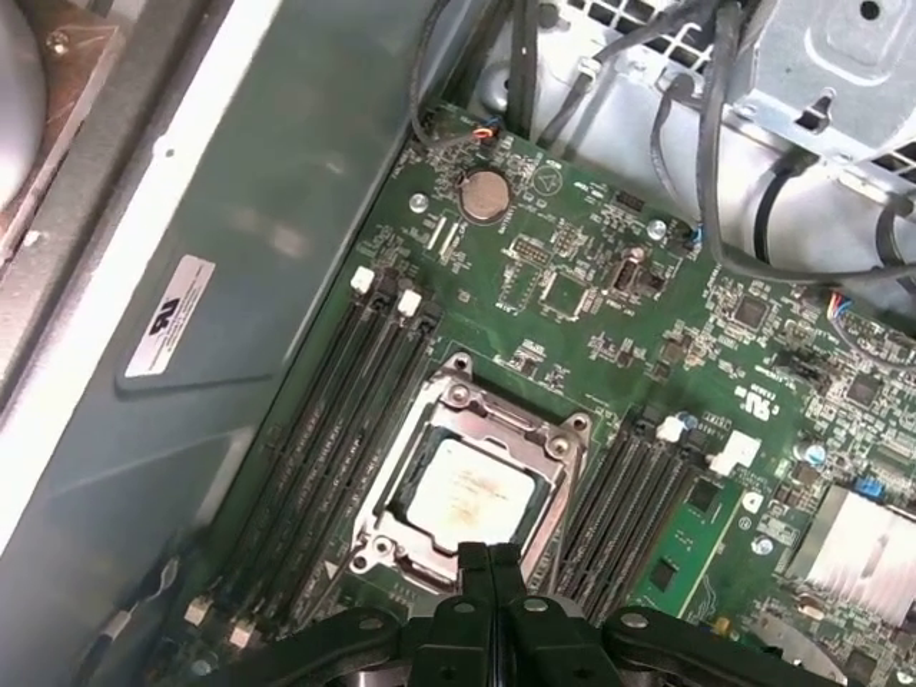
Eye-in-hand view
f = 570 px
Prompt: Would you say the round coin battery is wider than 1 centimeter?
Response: Yes

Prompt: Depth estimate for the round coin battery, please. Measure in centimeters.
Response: 23.4 centimeters.

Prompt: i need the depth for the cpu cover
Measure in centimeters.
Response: Approximately 23.1 centimeters.

